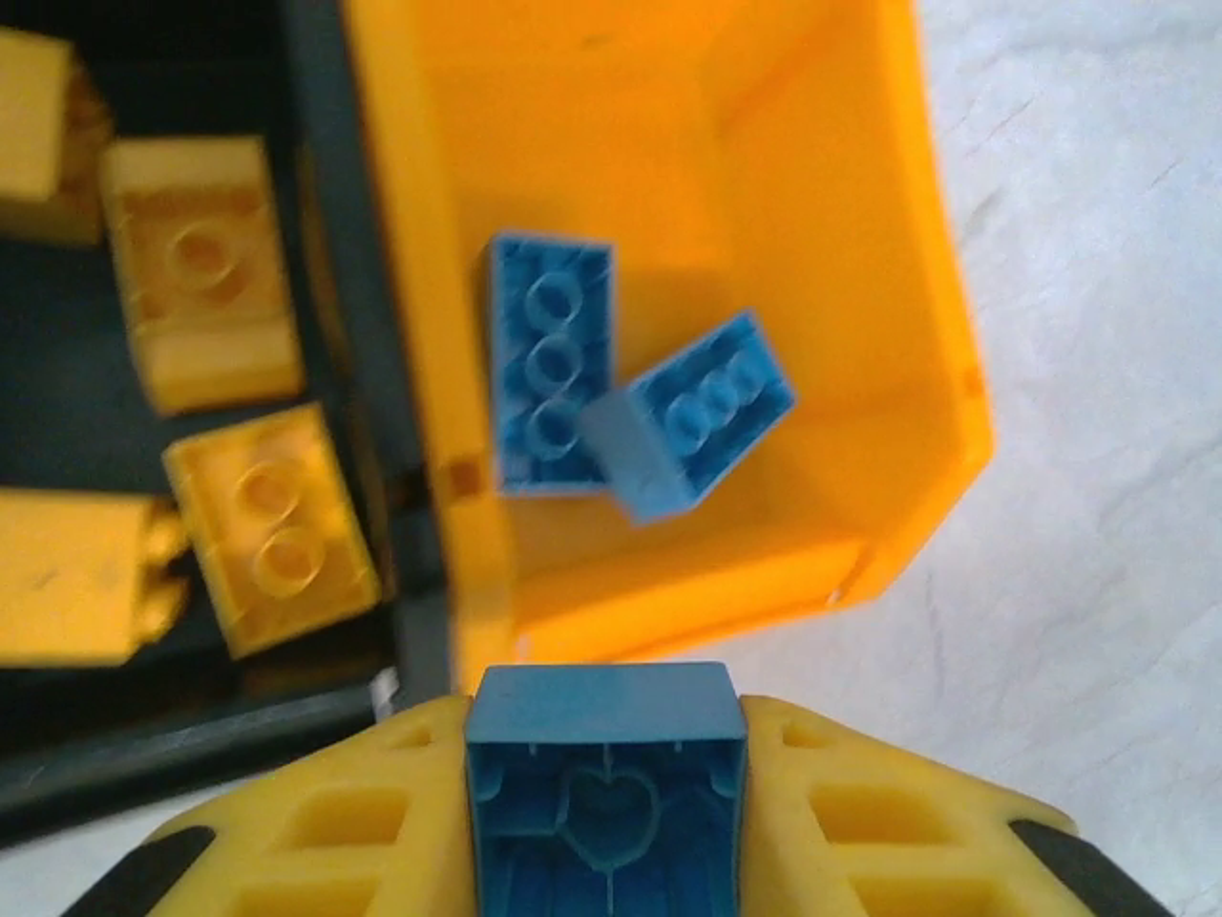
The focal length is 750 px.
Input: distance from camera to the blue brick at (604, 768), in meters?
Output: 0.074 m
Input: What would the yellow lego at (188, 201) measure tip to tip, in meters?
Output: 0.059 m
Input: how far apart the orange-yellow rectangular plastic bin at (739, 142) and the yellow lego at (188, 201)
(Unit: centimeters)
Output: 14.6 cm
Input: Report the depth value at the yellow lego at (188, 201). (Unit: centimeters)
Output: 16.4 cm
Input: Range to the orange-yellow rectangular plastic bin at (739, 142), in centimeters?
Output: 21.6 cm
